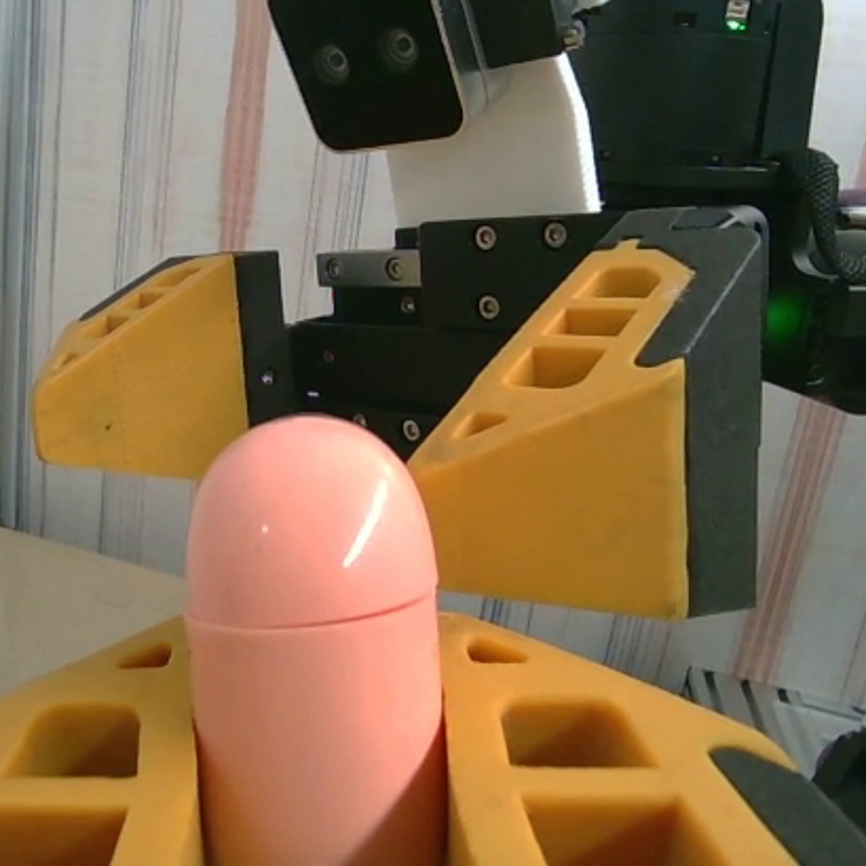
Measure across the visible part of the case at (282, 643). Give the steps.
Actual size: about 2.0 cm
Endpoints: (189, 648), (438, 637)
Size in the image = sqrt((438 - 189)^2 + (648 - 637)^2) = 249 px
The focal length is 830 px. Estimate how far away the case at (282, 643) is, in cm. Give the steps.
Distance = focal length * actual size / size in the image = 830 * 2.0 / 249 = 6.7 cm
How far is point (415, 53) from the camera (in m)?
0.17
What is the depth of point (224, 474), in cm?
6.8
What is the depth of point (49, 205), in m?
0.83
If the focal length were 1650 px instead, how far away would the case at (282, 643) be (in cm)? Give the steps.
Distance = focal length * actual size / size in the image = 1650 * 2.0 / 249 = 13.3 cm
